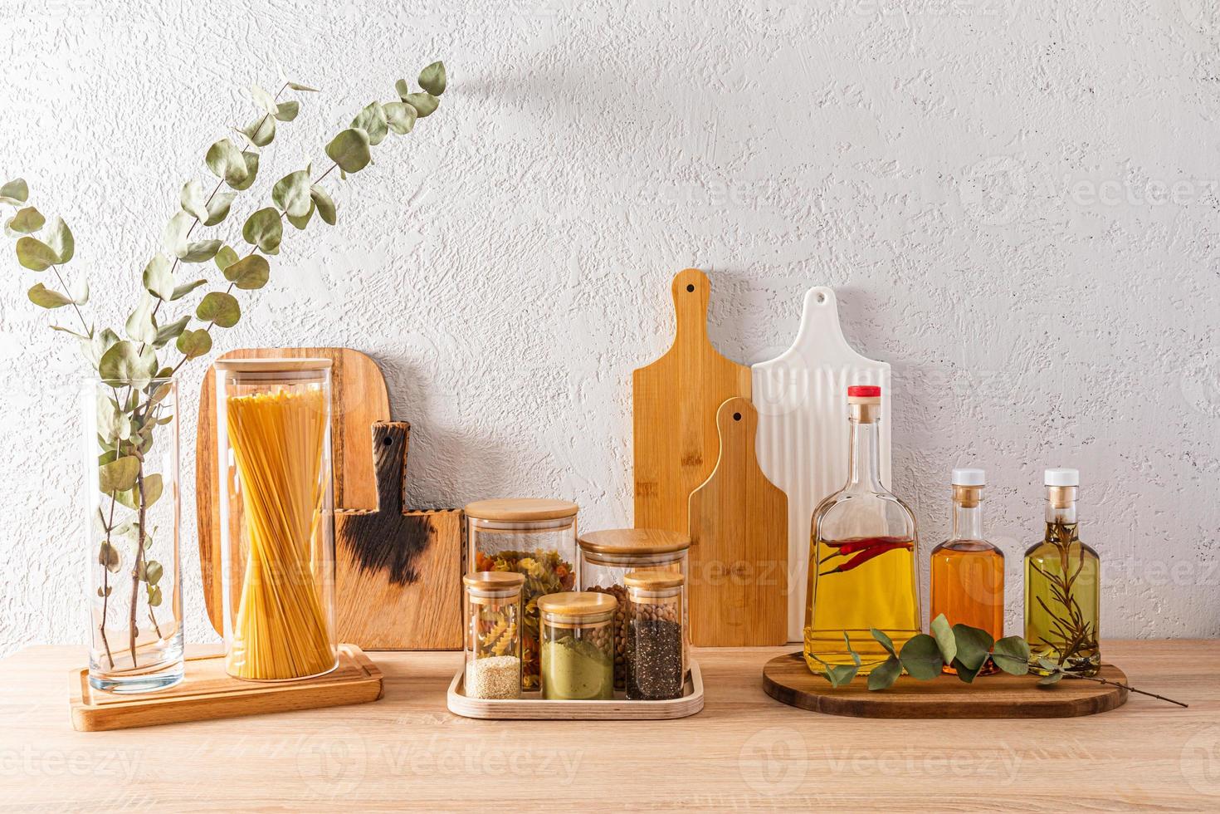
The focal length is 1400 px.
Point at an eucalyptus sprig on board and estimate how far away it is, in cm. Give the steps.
Position in the image: (959, 658)
Opposite edges: (817, 658), (1186, 705)
Span in the image = sqrt((1186 - 817)^2 + (705 - 658)^2) = 372 px
Physical span ≈ 31.5 cm
Depth = focal length * physical span / span in the image = 1400 * 31.5 / 372 = 118.5 cm
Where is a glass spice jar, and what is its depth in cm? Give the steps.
Position in the image: (529, 556)
Opposite edges: (516, 498), (539, 686)
Span in the image = sqrt((539 - 516)^2 + (686 - 498)^2) = 189 px
Physical span ≈ 16.4 cm
Depth = focal length * physical span / span in the image = 1400 * 16.4 / 189 = 121.5 cm
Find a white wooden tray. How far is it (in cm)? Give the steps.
Position in the image: (812, 425)
Opposite edges: (789, 637), (823, 286)
Span in the image = sqrt((823 - 789)^2 + (637 - 286)^2) = 353 px
Physical span ≈ 34.8 cm
Depth = focal length * physical span / span in the image = 1400 * 34.8 / 353 = 138.0 cm
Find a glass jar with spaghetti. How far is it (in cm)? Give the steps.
Position in the image: (275, 517)
Opposite edges: (271, 359), (280, 679)
Span in the image = sqrt((280 - 271)^2 + (679 - 359)^2) = 320 px
Physical span ≈ 27.7 cm
Depth = focal length * physical span / span in the image = 1400 * 27.7 / 320 = 121.2 cm
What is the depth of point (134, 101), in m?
1.39
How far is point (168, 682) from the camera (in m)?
1.20
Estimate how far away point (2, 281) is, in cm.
140.4
